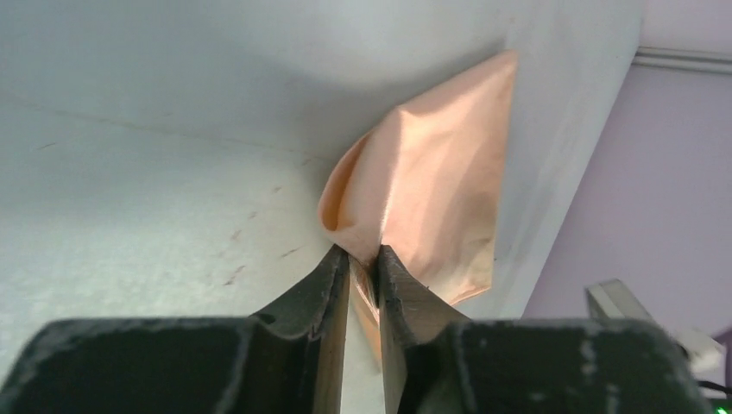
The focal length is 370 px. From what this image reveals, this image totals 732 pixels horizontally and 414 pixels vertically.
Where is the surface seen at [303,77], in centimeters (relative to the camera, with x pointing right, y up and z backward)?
(-2.8, 5.6, -15.9)

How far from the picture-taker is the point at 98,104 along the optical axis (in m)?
0.108

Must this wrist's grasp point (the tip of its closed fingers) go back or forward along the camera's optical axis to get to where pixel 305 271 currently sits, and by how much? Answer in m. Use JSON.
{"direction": "forward", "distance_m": 0.055}

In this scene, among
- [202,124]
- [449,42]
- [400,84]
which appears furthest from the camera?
[449,42]

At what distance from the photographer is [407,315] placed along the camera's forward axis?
0.256ft

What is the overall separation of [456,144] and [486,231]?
0.130 metres

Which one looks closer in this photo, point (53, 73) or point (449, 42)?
point (53, 73)

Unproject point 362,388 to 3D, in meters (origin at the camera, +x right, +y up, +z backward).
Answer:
(-0.005, -0.153, -0.314)

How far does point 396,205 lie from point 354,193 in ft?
0.228

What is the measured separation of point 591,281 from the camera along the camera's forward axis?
764 millimetres

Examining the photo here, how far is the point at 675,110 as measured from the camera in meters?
0.707

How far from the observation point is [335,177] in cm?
17.8

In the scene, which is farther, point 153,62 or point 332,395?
point 153,62

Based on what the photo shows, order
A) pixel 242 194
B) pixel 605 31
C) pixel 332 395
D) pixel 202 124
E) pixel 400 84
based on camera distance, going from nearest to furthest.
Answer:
pixel 332 395, pixel 202 124, pixel 242 194, pixel 400 84, pixel 605 31

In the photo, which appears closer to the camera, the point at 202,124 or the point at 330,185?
the point at 202,124

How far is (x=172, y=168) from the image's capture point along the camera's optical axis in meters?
0.130

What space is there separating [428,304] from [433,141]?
16.6cm

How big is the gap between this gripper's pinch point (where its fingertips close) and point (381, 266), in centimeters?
2.8

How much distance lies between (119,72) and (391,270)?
0.327 ft

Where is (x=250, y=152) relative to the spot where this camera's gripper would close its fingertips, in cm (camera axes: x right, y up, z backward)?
(-4.7, 4.1, -0.3)

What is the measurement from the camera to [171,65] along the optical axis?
119 mm

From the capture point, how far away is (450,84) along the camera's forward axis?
0.236m

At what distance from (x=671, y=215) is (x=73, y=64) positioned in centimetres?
89.0

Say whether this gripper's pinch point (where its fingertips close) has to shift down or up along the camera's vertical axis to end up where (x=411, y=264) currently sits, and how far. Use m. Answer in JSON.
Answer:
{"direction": "down", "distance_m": 0.024}

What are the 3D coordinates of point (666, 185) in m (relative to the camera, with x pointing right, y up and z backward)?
(0.574, 0.044, -0.705)

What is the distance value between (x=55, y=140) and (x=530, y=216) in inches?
21.47

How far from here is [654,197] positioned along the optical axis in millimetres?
714
